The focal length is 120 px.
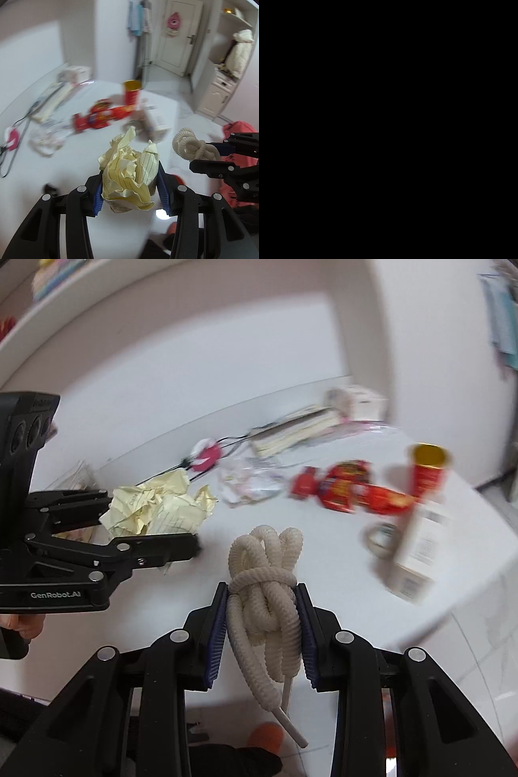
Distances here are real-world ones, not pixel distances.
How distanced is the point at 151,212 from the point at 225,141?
220 mm

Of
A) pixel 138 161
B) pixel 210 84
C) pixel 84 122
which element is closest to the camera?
pixel 138 161

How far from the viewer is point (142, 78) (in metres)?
1.72

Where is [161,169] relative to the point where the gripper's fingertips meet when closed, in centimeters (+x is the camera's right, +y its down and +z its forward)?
(2.7, -0.8, -2.9)

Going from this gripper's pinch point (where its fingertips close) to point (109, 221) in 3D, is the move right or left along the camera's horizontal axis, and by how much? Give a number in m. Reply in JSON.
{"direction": "left", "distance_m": 0.047}

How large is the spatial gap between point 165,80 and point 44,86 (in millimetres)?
2217

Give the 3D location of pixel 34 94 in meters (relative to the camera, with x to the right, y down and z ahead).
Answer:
(-0.415, -0.159, 0.403)

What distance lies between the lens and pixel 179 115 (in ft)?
5.13

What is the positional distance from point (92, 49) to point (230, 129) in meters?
1.45

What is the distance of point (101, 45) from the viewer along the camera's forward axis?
76.5 centimetres

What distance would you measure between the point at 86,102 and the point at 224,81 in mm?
1567

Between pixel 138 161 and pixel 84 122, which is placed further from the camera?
pixel 84 122

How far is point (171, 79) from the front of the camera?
2.30 metres

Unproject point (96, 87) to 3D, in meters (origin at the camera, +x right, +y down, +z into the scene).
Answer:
(-0.154, -0.195, 0.527)

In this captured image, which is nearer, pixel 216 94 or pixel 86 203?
pixel 86 203

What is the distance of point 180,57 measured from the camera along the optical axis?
2.23 metres

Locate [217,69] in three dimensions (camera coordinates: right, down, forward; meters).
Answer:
(1.060, -0.748, 1.073)

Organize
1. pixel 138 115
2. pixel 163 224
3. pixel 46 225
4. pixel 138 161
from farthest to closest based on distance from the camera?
1. pixel 163 224
2. pixel 138 115
3. pixel 138 161
4. pixel 46 225

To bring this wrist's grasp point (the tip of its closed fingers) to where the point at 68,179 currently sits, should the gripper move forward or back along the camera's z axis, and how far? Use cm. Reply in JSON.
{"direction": "forward", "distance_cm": 13.7}

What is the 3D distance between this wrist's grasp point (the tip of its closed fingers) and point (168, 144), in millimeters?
258

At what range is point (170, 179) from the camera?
0.280 ft

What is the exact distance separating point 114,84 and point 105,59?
0.54m

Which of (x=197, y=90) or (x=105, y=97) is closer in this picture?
(x=105, y=97)

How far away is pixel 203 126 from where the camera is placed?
1.49 metres

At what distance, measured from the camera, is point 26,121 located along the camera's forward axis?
0.37 m

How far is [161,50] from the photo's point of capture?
7.876 ft

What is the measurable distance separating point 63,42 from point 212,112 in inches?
74.32
